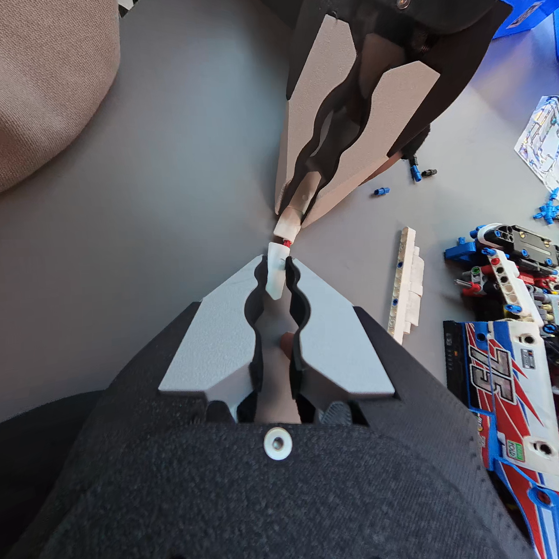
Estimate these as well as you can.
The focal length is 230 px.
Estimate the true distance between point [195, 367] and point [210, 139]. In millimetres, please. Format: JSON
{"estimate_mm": 154}
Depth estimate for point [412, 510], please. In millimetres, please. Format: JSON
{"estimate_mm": 41}
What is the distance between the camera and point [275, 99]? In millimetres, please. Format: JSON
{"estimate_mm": 186}
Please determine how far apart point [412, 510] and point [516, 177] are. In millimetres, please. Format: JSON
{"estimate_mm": 389}
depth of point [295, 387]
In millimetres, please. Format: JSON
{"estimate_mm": 143}
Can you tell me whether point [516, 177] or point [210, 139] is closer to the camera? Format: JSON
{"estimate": "point [210, 139]"}
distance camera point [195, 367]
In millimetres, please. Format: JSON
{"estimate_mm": 69}
